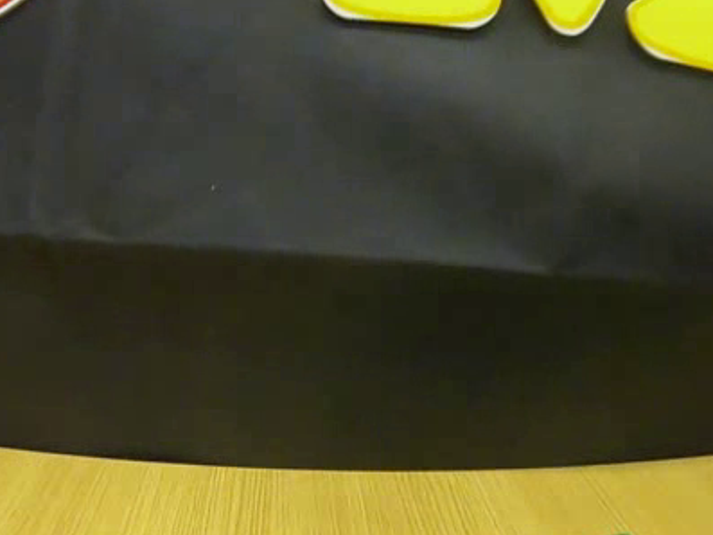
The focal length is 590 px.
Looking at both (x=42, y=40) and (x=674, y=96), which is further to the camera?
(x=674, y=96)

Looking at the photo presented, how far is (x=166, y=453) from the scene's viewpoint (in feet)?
1.197

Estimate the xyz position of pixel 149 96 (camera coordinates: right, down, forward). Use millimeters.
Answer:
(-119, -117, 310)

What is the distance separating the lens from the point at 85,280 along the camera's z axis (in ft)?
1.070

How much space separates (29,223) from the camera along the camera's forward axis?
314 millimetres

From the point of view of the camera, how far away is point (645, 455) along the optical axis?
16.06 inches

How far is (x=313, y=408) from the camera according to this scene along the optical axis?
366 mm

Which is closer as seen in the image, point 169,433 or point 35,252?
point 35,252

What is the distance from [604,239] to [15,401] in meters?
0.418

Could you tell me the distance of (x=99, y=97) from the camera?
30.6cm

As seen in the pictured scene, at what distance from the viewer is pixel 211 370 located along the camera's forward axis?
35.1 cm

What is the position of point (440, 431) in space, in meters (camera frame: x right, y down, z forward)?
(0.060, 0.128, 0.381)

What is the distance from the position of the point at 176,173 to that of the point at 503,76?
0.672 feet

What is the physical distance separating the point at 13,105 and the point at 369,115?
21.9 cm

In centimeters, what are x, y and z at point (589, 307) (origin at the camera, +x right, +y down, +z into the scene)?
(15.6, 2.8, 36.2)

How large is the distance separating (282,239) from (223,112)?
9.2 cm

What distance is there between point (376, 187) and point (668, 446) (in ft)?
1.112

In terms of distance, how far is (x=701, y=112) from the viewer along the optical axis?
336 mm

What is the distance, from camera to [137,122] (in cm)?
31.1

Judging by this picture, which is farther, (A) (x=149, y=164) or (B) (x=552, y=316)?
(B) (x=552, y=316)

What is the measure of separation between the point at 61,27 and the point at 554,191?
0.324 meters
